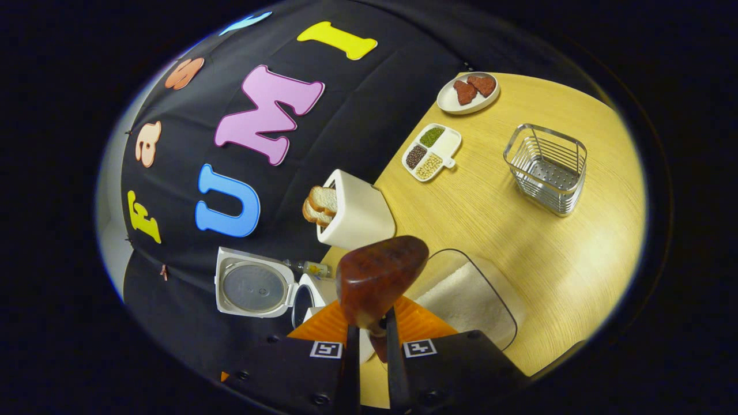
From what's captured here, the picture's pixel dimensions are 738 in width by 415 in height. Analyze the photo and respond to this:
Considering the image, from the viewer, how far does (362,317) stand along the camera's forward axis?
0.284 feet

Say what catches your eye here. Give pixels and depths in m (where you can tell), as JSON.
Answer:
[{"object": "wooden spoon", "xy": [377, 277], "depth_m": 0.076}, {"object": "clear rice container", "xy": [470, 297]}, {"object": "table", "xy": [564, 260]}, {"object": "wire chopstick holder", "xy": [547, 167]}]

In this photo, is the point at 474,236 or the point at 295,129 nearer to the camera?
the point at 474,236

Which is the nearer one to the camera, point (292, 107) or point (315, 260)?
point (292, 107)

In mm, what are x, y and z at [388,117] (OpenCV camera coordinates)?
(66, -380, 592)

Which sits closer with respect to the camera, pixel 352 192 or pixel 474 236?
pixel 474 236

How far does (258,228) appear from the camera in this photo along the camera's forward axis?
2.220ft

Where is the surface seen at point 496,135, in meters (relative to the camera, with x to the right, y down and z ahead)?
(0.256, -0.173, 0.281)

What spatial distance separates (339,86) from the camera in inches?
18.92

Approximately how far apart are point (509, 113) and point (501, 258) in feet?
1.08

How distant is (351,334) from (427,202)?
1.205ft

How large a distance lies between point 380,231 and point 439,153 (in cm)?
24.9

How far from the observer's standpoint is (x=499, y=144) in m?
0.27

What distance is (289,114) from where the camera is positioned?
0.50 m

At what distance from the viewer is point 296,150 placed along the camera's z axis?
0.58 m

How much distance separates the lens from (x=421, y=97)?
0.57 meters

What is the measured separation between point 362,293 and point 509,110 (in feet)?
1.48

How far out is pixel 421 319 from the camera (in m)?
0.09
